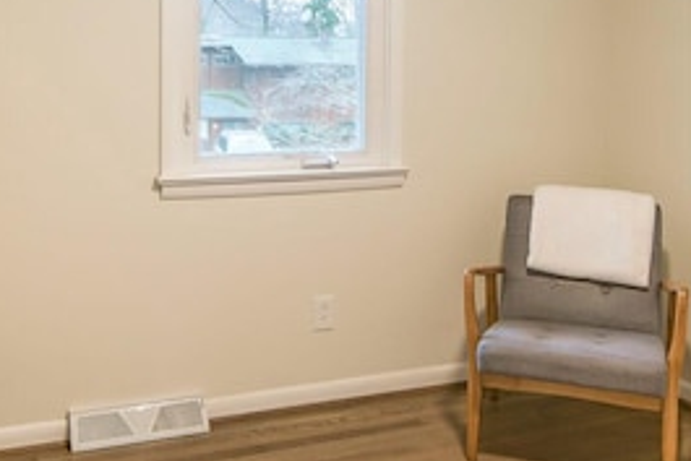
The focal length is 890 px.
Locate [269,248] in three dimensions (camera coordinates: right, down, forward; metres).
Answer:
(-0.28, 0.06, 3.37)

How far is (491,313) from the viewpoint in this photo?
3.36 m

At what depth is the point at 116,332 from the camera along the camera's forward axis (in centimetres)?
323

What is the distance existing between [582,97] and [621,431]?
139 cm

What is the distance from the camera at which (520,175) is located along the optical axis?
3.72 meters

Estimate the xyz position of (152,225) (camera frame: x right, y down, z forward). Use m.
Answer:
(-0.68, -0.03, 3.21)

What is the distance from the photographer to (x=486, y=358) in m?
2.96

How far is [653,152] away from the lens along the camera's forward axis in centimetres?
360

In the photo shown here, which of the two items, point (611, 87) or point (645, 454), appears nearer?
point (645, 454)

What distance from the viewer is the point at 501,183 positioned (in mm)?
3693

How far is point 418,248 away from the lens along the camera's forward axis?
3596mm

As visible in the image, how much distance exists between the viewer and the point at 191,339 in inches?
131

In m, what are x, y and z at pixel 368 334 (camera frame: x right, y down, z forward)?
(0.10, 0.40, 3.58)

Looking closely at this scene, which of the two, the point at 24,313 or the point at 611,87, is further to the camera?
the point at 611,87

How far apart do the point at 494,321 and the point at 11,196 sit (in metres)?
1.75

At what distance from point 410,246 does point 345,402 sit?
648 millimetres

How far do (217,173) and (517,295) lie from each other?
119cm

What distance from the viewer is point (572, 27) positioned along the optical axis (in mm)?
3703

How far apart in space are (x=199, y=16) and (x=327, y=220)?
90 cm

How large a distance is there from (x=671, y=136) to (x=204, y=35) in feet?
6.20
